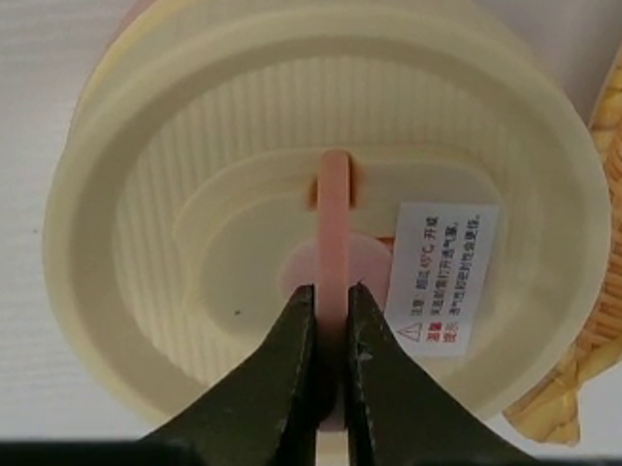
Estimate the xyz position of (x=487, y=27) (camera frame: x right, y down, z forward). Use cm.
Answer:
(3.2, -3.7, 13.1)

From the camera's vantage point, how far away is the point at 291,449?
7.7 cm

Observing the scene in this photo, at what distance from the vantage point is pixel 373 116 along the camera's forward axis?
13.6 cm

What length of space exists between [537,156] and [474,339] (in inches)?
1.77

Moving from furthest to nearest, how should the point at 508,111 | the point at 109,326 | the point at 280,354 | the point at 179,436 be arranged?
the point at 109,326
the point at 508,111
the point at 280,354
the point at 179,436

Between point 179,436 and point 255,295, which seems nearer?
point 179,436

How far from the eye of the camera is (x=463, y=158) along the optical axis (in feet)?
0.46

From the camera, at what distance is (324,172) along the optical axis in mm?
138

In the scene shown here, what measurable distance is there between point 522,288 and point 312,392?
79 mm

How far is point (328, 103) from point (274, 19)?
0.062 ft

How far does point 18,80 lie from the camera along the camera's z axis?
0.657ft

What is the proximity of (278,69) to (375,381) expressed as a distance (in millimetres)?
59

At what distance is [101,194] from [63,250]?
1.3 cm

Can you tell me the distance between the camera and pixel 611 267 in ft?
0.77

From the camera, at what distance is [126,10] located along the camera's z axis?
194 millimetres

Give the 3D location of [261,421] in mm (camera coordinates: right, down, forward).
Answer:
(-6, 21, 86)

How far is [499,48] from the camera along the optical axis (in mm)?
127

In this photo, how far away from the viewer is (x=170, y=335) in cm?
16.0

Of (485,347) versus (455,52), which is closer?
(455,52)

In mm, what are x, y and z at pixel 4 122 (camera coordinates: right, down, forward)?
(-83, -30, 206)

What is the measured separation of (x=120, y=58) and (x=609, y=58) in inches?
5.93

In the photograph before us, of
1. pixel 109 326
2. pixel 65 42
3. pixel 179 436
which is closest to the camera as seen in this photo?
pixel 179 436

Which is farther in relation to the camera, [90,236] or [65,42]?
[65,42]
